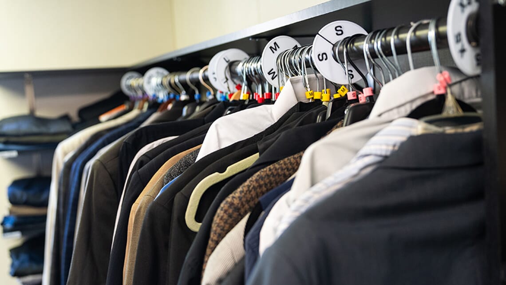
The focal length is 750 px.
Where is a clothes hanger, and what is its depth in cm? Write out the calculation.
Location: (446, 98)
Edges: (430, 21), (451, 126)
Size in pixels = sqrt((451 - 430)**2 + (126 - 21)**2) = 107 px
True size ~ 15.4 cm
Depth = focal length * true size / size in pixels = 750 * 15.4 / 107 = 107.9 cm
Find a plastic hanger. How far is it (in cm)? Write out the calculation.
Location: (209, 184)
Edges: (184, 219), (255, 153)
Size in pixels = sqrt((255 - 184)**2 + (219 - 153)**2) = 97 px
True size ~ 16.4 cm
Depth = focal length * true size / size in pixels = 750 * 16.4 / 97 = 126.8 cm
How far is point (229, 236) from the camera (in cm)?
111.7
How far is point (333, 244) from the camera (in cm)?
95.3
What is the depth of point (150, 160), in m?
1.550
